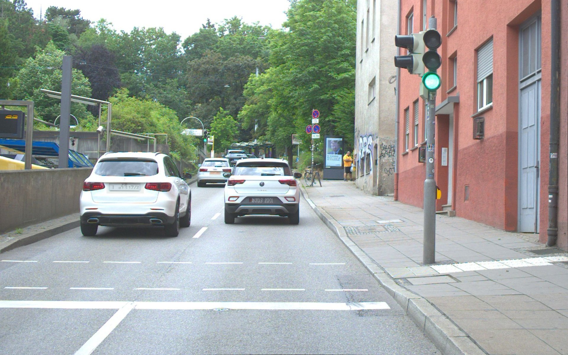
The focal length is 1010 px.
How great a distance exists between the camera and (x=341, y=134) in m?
59.5

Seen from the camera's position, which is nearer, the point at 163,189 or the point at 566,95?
the point at 566,95

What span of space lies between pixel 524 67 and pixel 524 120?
923 millimetres

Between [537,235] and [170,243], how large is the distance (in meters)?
6.32

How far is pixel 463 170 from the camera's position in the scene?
22.3m

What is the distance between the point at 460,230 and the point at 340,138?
134 ft

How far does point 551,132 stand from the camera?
1538 cm

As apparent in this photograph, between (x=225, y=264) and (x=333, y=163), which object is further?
(x=333, y=163)

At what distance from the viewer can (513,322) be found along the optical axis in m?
8.56

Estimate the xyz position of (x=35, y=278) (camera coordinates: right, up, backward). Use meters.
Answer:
(-3.10, -1.30, -12.71)

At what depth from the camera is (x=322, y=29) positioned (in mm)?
61116

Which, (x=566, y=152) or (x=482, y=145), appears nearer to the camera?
(x=566, y=152)

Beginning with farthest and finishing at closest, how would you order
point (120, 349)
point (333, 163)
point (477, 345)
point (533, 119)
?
point (333, 163) → point (533, 119) → point (120, 349) → point (477, 345)

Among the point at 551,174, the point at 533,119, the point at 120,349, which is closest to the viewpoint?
the point at 120,349

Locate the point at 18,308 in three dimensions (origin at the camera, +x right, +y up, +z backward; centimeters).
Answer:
(-266, -134, -1021)

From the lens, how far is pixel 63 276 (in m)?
12.9

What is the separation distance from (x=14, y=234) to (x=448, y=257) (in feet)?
24.6

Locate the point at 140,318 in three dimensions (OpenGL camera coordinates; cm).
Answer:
(-134, -136, -958)

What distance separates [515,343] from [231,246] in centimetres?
1038

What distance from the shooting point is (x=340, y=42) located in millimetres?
59710

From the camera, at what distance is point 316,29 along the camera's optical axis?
60.9m

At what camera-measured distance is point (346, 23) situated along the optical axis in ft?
201

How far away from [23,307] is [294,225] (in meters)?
13.3
